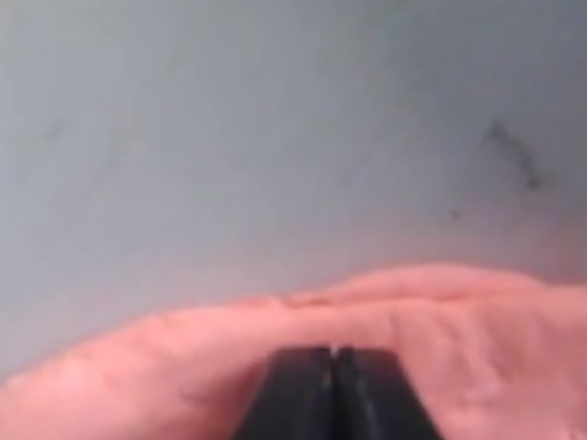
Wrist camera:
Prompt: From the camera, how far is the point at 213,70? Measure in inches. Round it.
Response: around 5 inches

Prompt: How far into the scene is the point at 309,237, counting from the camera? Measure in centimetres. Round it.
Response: around 13 centimetres

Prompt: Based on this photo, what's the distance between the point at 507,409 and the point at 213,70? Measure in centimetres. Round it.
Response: around 5 centimetres

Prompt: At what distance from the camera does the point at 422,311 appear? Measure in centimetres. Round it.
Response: around 13 centimetres

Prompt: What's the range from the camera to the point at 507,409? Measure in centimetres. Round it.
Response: around 13 centimetres

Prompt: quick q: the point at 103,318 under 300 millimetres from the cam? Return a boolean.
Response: true

